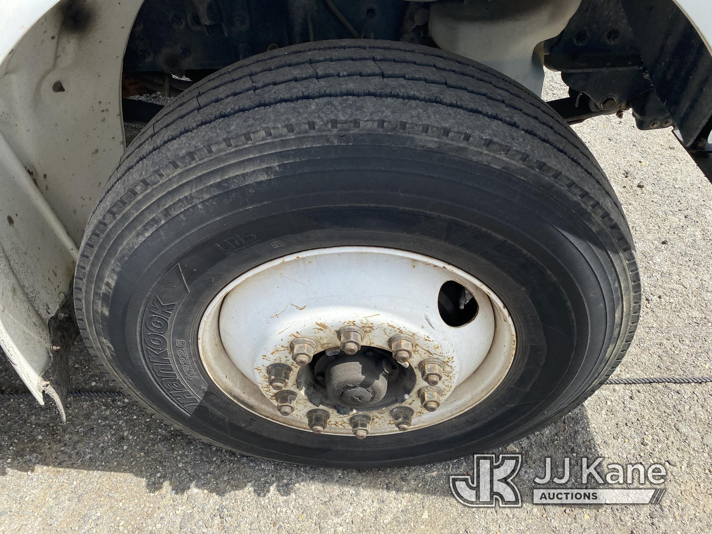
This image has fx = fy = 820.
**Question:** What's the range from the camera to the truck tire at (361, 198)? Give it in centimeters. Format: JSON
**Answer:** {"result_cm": 142.9}

